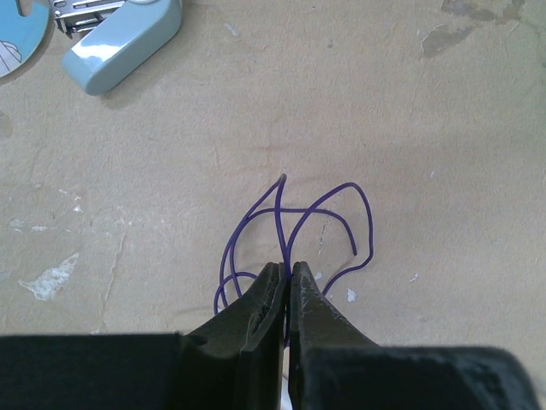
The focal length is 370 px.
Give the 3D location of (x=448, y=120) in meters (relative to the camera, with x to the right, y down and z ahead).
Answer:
(0.100, -0.048, 0.200)

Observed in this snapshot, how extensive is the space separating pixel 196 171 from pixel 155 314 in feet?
0.254

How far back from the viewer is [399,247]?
0.656 ft

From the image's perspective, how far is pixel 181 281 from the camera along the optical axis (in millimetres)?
198

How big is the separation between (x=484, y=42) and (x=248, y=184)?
15.8 centimetres

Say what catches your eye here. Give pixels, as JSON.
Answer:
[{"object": "thin dark blue cable", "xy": [281, 209]}]

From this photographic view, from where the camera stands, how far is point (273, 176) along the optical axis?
0.653 feet

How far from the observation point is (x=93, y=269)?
0.198 meters

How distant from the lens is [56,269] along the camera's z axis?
0.647 ft

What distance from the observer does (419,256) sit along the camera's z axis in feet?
0.656

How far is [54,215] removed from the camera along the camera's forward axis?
197mm

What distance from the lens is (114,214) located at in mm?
198

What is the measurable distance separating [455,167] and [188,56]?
15.8 cm

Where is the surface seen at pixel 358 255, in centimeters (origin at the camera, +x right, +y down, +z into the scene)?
(4.7, 2.8, 19.9)

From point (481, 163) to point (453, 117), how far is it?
0.103 feet
